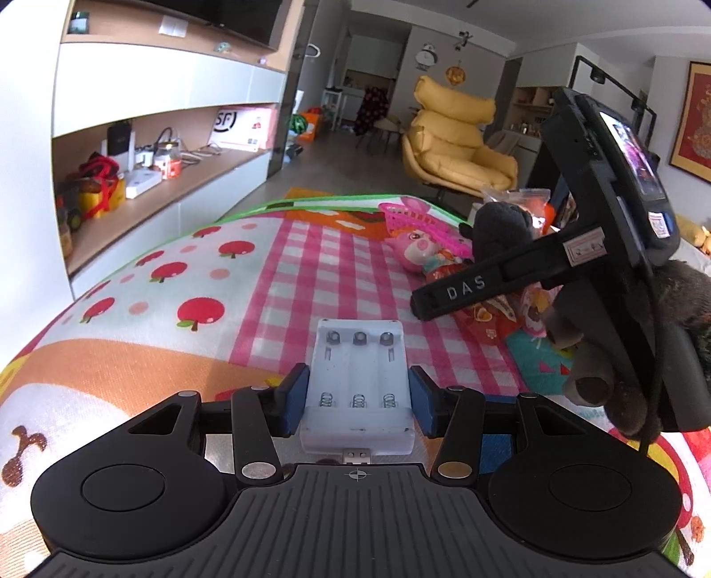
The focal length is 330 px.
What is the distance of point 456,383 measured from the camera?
19.2 centimetres

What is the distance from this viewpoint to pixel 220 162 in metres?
1.407

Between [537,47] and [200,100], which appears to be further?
[537,47]

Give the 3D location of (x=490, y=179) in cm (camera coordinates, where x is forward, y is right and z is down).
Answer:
(176.1, 77.7, -66.6)

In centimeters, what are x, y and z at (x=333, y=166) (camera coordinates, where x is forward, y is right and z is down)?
(282.8, -21.6, -113.7)

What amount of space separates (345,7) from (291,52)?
11.347 feet

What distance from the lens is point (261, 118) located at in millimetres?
1660

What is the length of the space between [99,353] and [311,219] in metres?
0.244

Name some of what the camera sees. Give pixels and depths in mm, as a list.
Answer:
- white battery charger (359, 378): 137 mm

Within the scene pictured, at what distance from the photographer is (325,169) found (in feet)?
8.823

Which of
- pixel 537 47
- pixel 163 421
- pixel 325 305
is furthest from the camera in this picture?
pixel 537 47

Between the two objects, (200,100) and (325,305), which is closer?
(325,305)

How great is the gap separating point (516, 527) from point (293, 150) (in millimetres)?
2987

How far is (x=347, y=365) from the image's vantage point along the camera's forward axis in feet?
0.470

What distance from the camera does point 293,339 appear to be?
18.9 centimetres

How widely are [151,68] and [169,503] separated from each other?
0.974 metres

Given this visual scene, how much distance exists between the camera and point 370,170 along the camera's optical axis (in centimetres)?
297.4

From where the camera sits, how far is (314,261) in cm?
26.7
